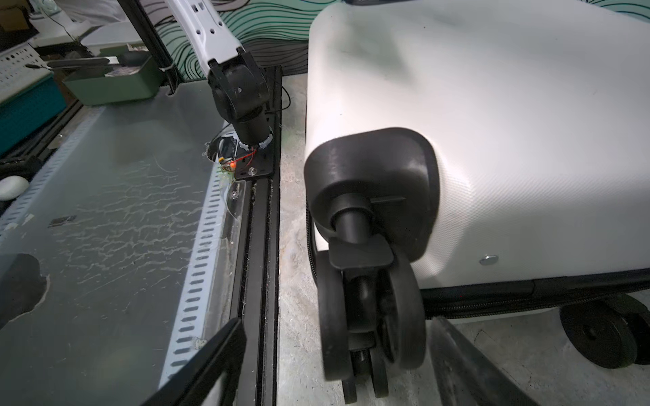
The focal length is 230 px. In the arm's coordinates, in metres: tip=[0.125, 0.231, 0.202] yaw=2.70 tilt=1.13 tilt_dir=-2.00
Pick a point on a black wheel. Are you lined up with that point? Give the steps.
Black wheel: pixel (400, 330)
Where the gripper would land, going straight down: (331, 336)
Error right in the picture ~ 0.034 m
Error up in the picture ~ 0.004 m
Picture right, in the arm's axes = (cos(yaw), sin(yaw)) = (cos(2.70), sin(2.70)) = (-0.904, 0.427)
Picture up, in the arm's axes = (-sin(yaw), cos(yaw)) = (-0.427, -0.904)
Move = error right * picture right + error up * picture up = 0.034 * (-0.904, 0.427) + 0.004 * (-0.427, -0.904) = (-0.032, 0.011) m
Goal = tip + move = (0.125, 0.231) + (-0.032, 0.011) = (0.093, 0.242) m
Length of the move = sqrt((-0.032)**2 + 0.011**2) = 0.034 m
Lined up (within 0.02 m)? 0.034 >= 0.02, so no
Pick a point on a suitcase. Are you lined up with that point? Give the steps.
Suitcase: pixel (477, 164)
Where the gripper would land, going straight down: (331, 336)
Error right in the picture ~ 0.080 m
Error up in the picture ~ 0.072 m
Picture right, in the arm's axes = (cos(yaw), sin(yaw)) = (cos(2.70), sin(2.70)) = (-0.904, 0.427)
Picture up, in the arm's axes = (-sin(yaw), cos(yaw)) = (-0.427, -0.904)
Move = error right * picture right + error up * picture up = 0.080 * (-0.904, 0.427) + 0.072 * (-0.427, -0.904) = (-0.103, -0.031) m
Goal = tip + move = (0.125, 0.231) + (-0.103, -0.031) = (0.022, 0.200) m
Length of the move = sqrt((-0.103)**2 + (-0.031)**2) = 0.108 m
Lined up (within 0.02 m)? 0.108 >= 0.02, so no
